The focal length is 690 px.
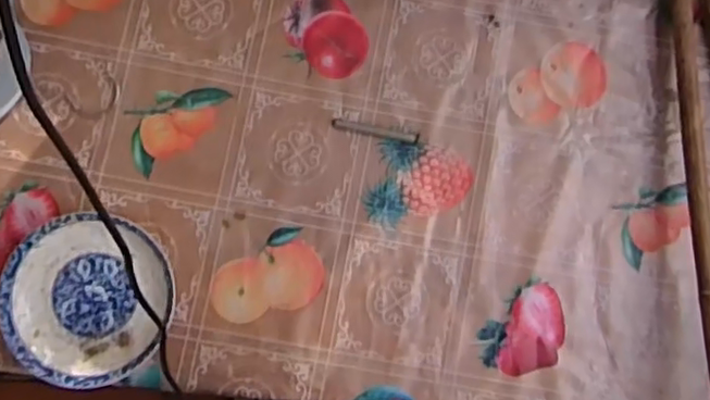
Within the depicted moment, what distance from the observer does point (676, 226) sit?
69.0cm

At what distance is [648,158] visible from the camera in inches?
27.62

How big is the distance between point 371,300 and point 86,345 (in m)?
0.265

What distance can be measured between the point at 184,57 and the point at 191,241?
0.182 metres

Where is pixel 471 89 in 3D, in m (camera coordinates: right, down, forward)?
(0.119, -0.113, 0.690)

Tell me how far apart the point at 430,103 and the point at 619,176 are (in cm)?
20.6

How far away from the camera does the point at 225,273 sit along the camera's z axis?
67.4 centimetres

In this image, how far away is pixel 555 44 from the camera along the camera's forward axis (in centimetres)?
69.8

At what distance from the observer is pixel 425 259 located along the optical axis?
0.683 metres

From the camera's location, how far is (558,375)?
26.96 inches

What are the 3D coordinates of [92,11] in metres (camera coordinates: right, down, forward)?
(-0.259, -0.187, 0.673)

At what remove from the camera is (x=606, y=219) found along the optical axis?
688 mm

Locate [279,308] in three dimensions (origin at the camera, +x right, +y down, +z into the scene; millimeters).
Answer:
(-71, 102, 675)

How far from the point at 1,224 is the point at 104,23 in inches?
8.46

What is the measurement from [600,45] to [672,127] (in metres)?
0.114

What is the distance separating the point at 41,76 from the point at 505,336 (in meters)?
0.518

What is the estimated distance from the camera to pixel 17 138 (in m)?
0.665

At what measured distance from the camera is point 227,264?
0.673 m
